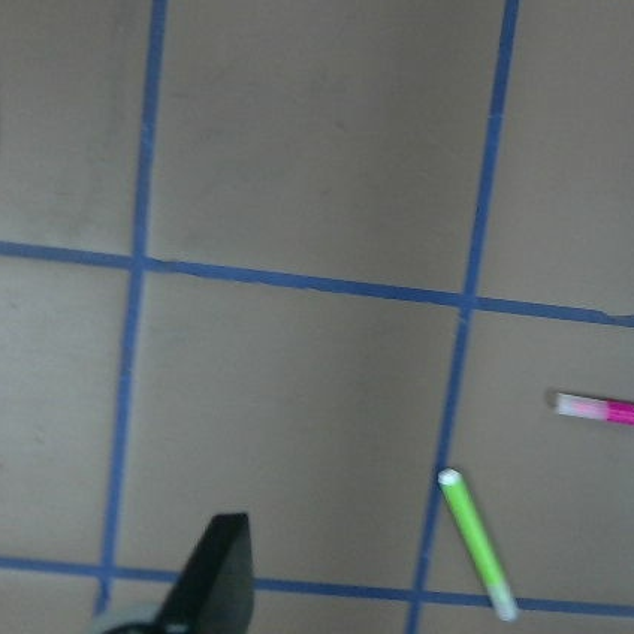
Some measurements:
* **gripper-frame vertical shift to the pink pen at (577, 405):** 8.2 cm down.
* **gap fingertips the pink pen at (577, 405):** 38.8 cm.
